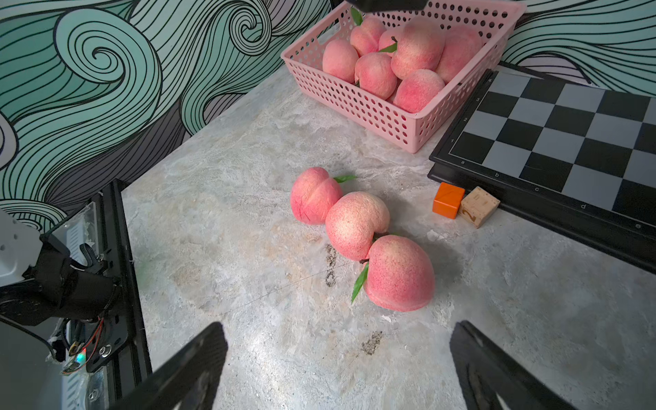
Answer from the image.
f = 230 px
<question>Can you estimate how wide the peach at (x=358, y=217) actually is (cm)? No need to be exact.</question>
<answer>8</answer>
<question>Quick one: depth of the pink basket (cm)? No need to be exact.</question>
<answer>32</answer>
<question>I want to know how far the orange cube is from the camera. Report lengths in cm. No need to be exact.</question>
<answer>29</answer>
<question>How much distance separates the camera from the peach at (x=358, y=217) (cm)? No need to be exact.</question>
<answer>26</answer>
